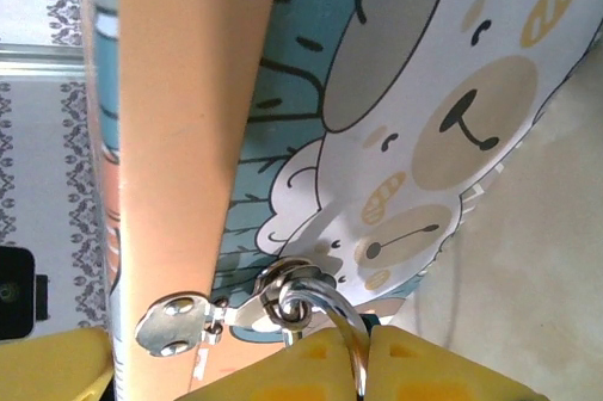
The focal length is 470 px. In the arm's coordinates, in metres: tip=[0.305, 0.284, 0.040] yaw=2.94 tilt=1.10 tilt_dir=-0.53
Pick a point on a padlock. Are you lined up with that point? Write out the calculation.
Padlock: at (339, 313)
Where the gripper would land, going straight down: (469, 319)
Error right in the image ≈ 0.001 m
Error up in the image ≈ 0.009 m
Image right, in the arm's axes = (cos(yaw), sin(yaw)) = (cos(2.94), sin(2.94)) = (-0.980, 0.200)
Image up, in the arm's axes = (-sin(yaw), cos(yaw)) = (-0.200, -0.980)
Move = error right * image right + error up * image up = 0.001 * (-0.980, 0.200) + 0.009 * (-0.200, -0.980) = (-0.003, -0.009) m
Target = tip + move = (0.305, 0.284) + (-0.003, -0.009) = (0.302, 0.275) m
Length of the move = sqrt((-0.003)^2 + (-0.009)^2) = 0.009 m
Lined up (within 0.02 m)? 0.009 < 0.02, so yes
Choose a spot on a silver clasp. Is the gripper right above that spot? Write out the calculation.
Silver clasp: at (172, 322)
Where the gripper would land, going straight down: (469, 319)
Error right in the image ≈ 0.002 m
Error up in the image ≈ 0.015 m
Image right, in the arm's axes = (cos(yaw), sin(yaw)) = (cos(2.94), sin(2.94)) = (-0.980, 0.200)
Image up, in the arm's axes = (-sin(yaw), cos(yaw)) = (-0.200, -0.980)
Move = error right * image right + error up * image up = 0.002 * (-0.980, 0.200) + 0.015 * (-0.200, -0.980) = (-0.005, -0.014) m
Target = tip + move = (0.305, 0.284) + (-0.005, -0.014) = (0.300, 0.270) m
Length of the move = sqrt((-0.005)^2 + (-0.014)^2) = 0.015 m
Lined up (within 0.02 m)? 0.015 < 0.02, so yes
